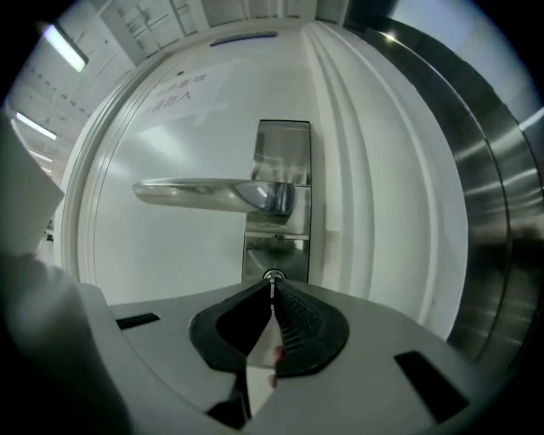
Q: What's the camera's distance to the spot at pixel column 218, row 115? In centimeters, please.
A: I'd estimate 16.5 centimeters.
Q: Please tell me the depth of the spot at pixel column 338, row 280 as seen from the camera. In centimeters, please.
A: Somewhere near 9.9 centimeters.
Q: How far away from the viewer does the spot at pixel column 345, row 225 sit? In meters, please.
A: 0.105 meters, roughly.
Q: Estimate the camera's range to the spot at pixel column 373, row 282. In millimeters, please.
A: Roughly 89 millimeters.
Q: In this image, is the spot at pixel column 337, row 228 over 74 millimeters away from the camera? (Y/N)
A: Y
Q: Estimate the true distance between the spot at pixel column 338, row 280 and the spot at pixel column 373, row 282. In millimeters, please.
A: roughly 33 millimeters
